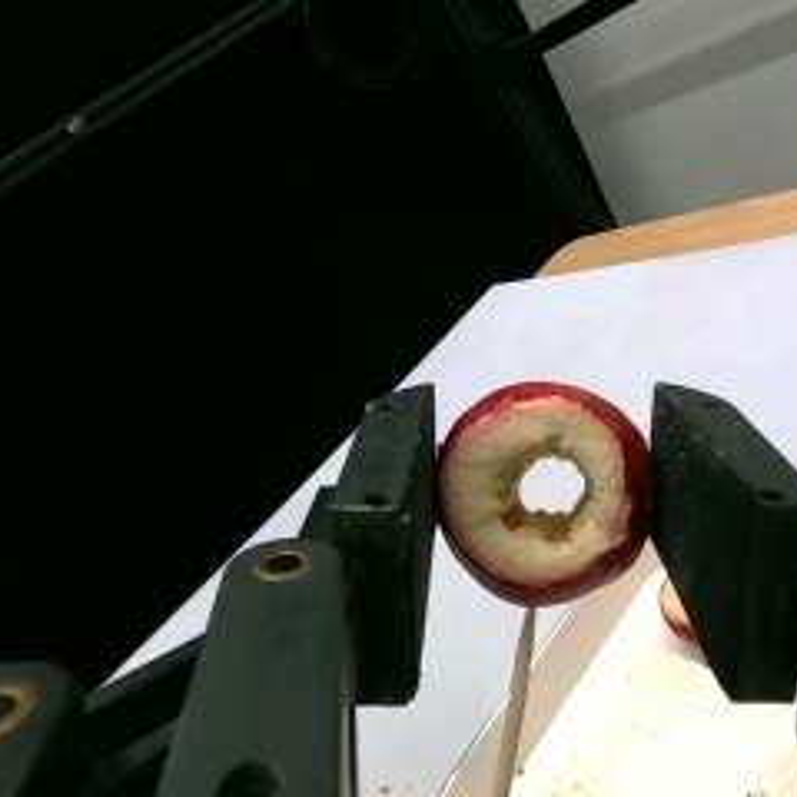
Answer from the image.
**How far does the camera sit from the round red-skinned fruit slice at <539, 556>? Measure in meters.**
The range from the camera to the round red-skinned fruit slice at <539, 556> is 0.080 m.

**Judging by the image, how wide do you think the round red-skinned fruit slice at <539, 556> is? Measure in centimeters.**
The width across the round red-skinned fruit slice at <539, 556> works out to 2.4 cm.

